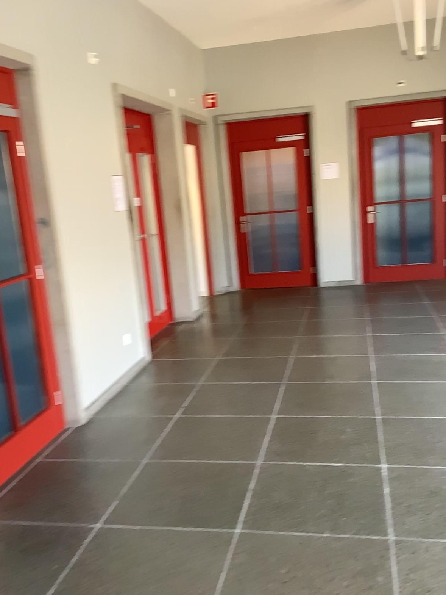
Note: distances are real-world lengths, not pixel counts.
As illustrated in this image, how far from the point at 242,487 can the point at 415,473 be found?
91 centimetres

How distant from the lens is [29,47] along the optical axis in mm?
3951

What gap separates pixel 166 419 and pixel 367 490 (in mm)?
1602

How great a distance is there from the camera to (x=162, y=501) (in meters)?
3.09

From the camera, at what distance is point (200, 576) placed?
8.19 feet

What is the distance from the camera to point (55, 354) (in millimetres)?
4136

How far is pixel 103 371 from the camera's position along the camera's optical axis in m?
4.93

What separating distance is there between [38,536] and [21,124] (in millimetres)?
2488

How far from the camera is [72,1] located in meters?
4.62

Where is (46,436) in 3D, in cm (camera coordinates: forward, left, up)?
(399, 116, -91)

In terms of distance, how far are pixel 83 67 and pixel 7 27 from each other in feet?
3.51

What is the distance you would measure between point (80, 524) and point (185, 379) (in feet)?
7.01

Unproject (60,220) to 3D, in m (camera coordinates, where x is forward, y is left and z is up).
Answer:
(4.32, 1.15, 0.55)

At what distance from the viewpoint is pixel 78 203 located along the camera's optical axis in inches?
181

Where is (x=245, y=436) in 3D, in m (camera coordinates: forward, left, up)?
(3.79, -0.14, -0.87)

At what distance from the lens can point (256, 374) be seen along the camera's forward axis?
196 inches

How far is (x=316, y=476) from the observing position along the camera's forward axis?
3.23 m
